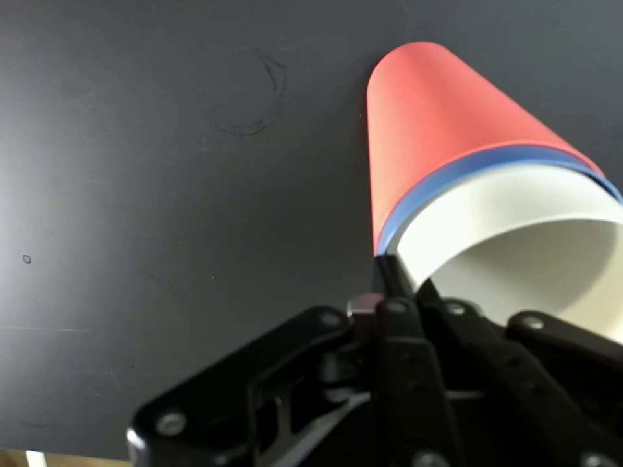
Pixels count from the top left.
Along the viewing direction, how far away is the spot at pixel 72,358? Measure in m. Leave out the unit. 0.414
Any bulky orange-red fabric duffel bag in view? no
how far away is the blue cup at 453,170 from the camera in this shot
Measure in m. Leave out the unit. 0.159
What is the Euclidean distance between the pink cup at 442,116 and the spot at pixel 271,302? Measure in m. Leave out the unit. 0.229
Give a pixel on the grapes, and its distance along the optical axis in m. can't see any grapes
